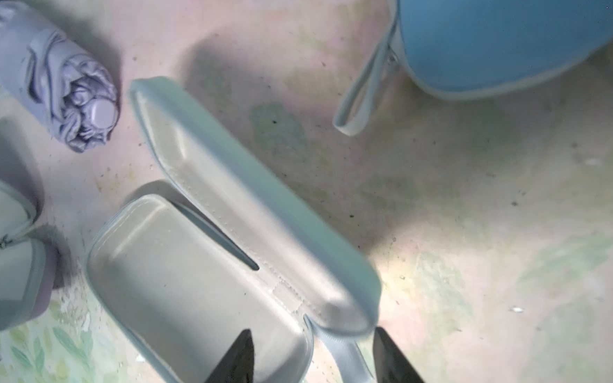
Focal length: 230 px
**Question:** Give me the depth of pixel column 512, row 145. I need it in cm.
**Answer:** roughly 11.9cm

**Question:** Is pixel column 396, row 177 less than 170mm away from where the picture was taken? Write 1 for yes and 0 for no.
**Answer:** 1

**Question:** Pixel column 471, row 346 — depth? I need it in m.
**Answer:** roughly 0.136m

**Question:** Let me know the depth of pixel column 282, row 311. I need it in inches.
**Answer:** roughly 6.8in

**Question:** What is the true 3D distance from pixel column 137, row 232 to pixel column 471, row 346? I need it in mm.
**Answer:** roughly 262mm

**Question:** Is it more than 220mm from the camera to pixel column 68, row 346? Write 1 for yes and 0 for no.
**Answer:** 1

